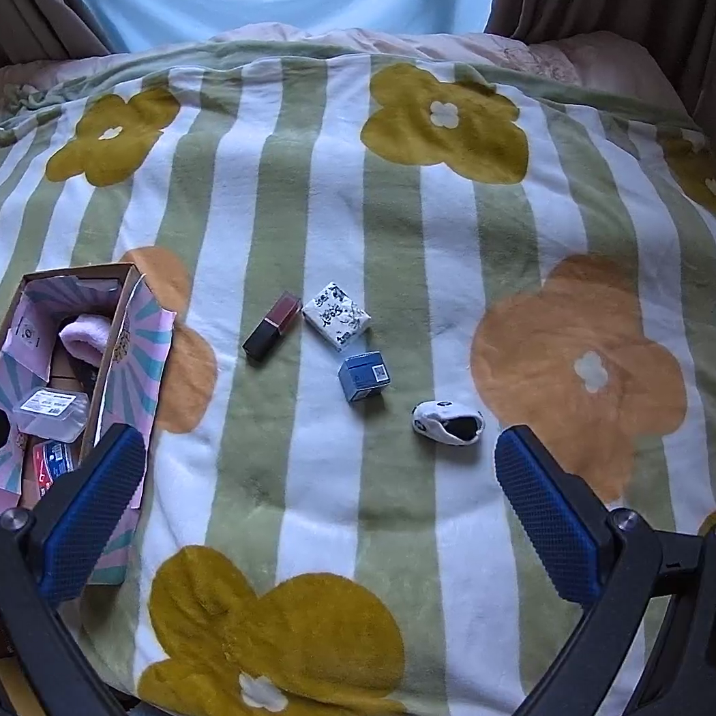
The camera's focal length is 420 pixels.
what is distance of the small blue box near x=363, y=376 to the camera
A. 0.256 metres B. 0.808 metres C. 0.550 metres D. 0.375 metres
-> D
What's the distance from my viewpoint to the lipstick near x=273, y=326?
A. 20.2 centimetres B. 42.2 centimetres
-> B
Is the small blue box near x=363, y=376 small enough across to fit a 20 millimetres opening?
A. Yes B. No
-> B
